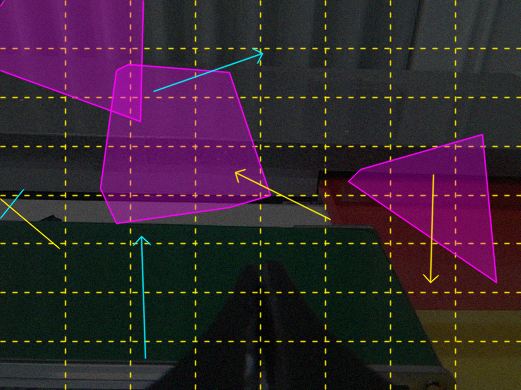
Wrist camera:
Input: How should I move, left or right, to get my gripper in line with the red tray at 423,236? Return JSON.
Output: {"answer": "right"}
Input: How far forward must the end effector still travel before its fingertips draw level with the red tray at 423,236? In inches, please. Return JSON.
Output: {"answer_in": 13.0}
